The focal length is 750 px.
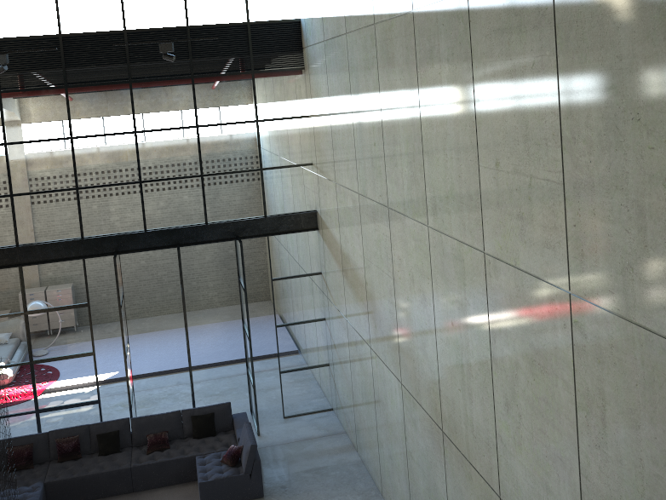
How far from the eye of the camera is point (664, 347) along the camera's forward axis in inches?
175

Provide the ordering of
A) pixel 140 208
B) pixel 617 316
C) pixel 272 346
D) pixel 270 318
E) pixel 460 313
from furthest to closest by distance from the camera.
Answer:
pixel 270 318
pixel 272 346
pixel 140 208
pixel 460 313
pixel 617 316

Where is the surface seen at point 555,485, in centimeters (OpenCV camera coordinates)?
(171, 178, 609)

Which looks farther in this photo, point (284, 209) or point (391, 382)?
point (284, 209)

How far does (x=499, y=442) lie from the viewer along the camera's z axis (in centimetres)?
705

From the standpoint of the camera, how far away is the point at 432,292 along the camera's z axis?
27.1 feet

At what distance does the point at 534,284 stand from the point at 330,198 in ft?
22.8

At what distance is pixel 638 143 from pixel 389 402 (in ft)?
22.6

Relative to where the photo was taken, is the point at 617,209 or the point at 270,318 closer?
the point at 617,209

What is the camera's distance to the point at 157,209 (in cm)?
1325

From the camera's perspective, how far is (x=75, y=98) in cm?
1255

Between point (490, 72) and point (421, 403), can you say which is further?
point (421, 403)

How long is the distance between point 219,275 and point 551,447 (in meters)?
16.5

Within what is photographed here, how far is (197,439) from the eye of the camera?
1297 centimetres

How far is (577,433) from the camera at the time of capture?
564 cm

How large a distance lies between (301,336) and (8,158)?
6.13 meters

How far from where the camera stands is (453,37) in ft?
21.9

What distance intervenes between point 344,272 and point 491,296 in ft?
18.7

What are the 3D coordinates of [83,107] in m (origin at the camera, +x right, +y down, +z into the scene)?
(-4.31, -2.44, 12.61)

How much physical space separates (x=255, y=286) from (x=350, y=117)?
39.8 ft

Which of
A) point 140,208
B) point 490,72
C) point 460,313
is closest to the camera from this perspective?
point 490,72

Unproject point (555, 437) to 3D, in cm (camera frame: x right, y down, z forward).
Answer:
(169, 140, 596)

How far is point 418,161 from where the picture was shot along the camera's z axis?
317 inches
